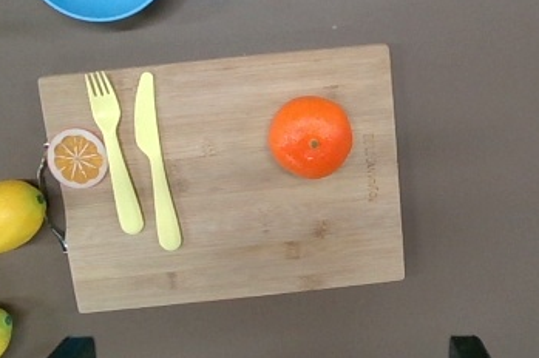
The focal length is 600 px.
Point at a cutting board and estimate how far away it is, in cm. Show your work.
Pixel: (267, 232)
Endpoints: (64, 193), (396, 164)
Size in the image = sqrt((396 - 64)^2 + (193 - 164)^2) = 333 px
Real size: about 32.1 cm
Depth = focal length * real size / size in the image = 600 * 32.1 / 333 = 57.8 cm
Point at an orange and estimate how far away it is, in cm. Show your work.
Pixel: (309, 128)
Endpoints: (269, 137), (351, 137)
Size in the image = 351 - 269 = 82 px
Real size: about 7.2 cm
Depth = focal length * real size / size in the image = 600 * 7.2 / 82 = 52.7 cm
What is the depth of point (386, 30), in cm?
57.4
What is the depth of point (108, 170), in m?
0.568
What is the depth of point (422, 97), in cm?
58.7
